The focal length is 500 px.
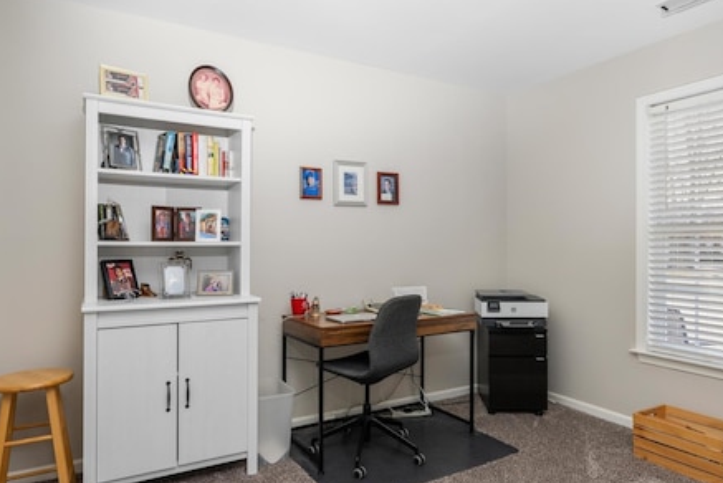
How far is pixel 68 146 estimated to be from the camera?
2.67 metres

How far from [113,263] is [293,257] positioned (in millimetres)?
1119

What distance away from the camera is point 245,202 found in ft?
9.16

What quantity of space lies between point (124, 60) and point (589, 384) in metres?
3.70

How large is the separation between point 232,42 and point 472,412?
279 centimetres

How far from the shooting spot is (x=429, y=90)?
13.0 ft

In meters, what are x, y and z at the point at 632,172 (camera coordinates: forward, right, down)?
(3.35, 1.82, -0.46)

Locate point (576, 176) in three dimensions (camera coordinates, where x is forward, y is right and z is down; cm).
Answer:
(372, 160, -48)

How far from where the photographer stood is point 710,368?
9.59ft

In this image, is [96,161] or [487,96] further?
[487,96]

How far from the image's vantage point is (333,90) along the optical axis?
11.6 ft

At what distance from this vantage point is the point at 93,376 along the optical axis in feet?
7.53

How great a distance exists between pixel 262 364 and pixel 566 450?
1.93 m

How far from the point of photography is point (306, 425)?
11.1 ft

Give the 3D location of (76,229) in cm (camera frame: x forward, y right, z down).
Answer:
(270, -153, -7)

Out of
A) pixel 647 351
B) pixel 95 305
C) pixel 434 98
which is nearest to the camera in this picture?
pixel 95 305

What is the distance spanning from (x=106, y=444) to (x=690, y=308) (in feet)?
11.0

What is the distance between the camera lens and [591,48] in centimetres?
334

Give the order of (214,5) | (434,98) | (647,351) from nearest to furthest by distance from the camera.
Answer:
(214,5), (647,351), (434,98)

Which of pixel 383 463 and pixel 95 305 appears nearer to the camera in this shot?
pixel 95 305

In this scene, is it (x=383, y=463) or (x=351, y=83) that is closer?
(x=383, y=463)

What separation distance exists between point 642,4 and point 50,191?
3315mm

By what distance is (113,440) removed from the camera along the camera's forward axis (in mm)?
2339
